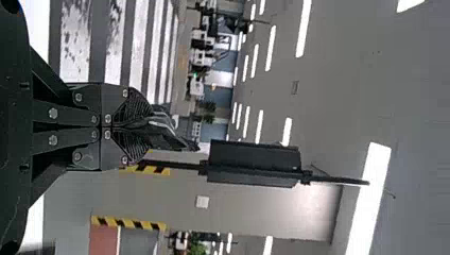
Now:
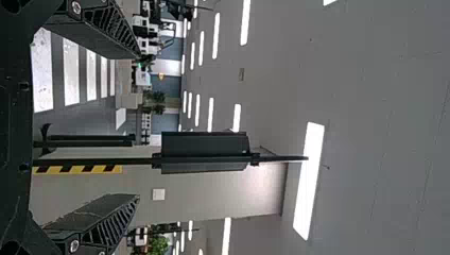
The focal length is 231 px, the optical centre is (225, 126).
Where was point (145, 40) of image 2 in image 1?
[202, 52]
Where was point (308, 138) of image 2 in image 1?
[369, 161]
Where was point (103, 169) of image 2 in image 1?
[154, 170]
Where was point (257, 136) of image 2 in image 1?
[308, 153]
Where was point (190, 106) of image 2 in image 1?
[239, 117]
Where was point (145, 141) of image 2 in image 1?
[194, 148]
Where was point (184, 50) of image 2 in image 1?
[237, 62]
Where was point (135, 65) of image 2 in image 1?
[190, 75]
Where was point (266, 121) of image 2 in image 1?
[320, 138]
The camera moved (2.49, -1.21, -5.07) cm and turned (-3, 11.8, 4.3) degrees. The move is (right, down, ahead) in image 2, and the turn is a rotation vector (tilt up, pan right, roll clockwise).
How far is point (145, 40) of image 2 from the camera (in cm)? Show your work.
Same point in image 1: (202, 52)
Lens distortion: small
Corrected for the turn = (202, 52) rotated by (3, -11.8, -4.3) degrees = (145, 39)
Parallax in y = 39 - 40 = -1 px, too small to triangulate
Depth by eye ~ 843.3 cm
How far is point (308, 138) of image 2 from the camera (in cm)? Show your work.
Same point in image 1: (369, 161)
Lens distortion: small
Corrected for the turn = (369, 161) rotated by (3, -11.8, -4.3) degrees = (311, 138)
Parallax in x = 311 - 308 = 3 px, too small to triangulate
Depth by eye ~ 246.1 cm
